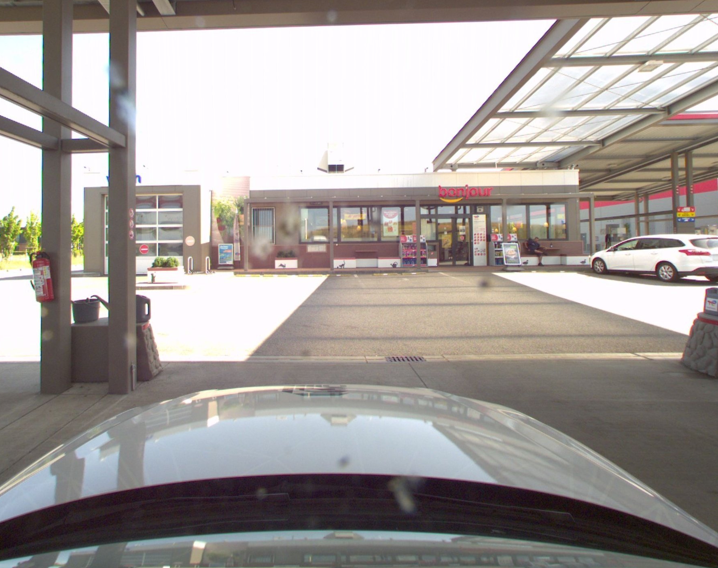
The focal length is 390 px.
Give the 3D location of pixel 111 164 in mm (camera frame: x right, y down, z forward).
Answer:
(-2491, -1164, 3552)

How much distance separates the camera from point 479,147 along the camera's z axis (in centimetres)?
1582

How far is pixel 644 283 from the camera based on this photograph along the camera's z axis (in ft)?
43.4

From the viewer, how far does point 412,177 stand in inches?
721

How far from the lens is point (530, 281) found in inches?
534

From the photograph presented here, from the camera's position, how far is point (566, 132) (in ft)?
50.0

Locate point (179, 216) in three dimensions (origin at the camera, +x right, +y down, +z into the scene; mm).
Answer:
(-9396, -3431, 19228)

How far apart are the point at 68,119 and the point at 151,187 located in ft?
48.5

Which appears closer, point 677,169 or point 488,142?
point 488,142

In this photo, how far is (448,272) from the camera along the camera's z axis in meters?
16.4

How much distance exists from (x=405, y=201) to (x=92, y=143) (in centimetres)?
1580

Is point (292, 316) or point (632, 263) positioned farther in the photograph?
point (632, 263)

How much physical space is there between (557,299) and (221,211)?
1392 centimetres

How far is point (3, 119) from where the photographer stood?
9.19 feet

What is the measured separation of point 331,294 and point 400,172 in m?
9.52

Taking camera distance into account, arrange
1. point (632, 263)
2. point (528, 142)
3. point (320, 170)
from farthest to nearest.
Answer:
point (320, 170), point (528, 142), point (632, 263)

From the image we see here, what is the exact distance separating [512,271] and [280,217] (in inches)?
400

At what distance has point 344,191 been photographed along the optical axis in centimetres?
1809

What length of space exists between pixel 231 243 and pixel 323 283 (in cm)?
651

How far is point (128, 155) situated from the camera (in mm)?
3630

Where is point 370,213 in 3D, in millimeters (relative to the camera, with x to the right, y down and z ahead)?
(627, -4481, 25214)

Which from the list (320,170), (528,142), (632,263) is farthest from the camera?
(320,170)

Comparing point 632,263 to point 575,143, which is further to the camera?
point 575,143
